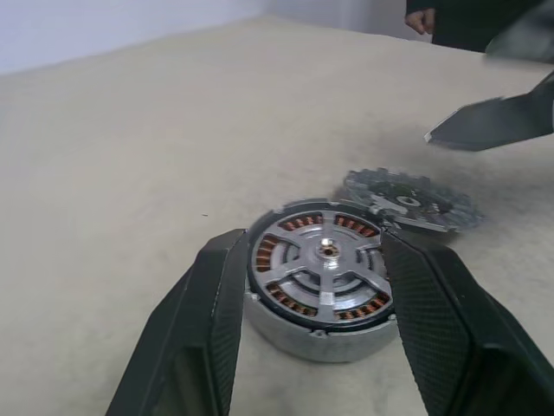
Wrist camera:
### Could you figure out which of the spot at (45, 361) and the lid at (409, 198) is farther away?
the lid at (409, 198)

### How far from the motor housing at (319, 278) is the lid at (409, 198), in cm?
8.7 cm

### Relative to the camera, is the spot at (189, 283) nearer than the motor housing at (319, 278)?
yes

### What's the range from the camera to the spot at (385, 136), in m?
0.330 m

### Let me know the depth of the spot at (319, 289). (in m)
0.160 m

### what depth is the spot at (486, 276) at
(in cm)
19.2 cm

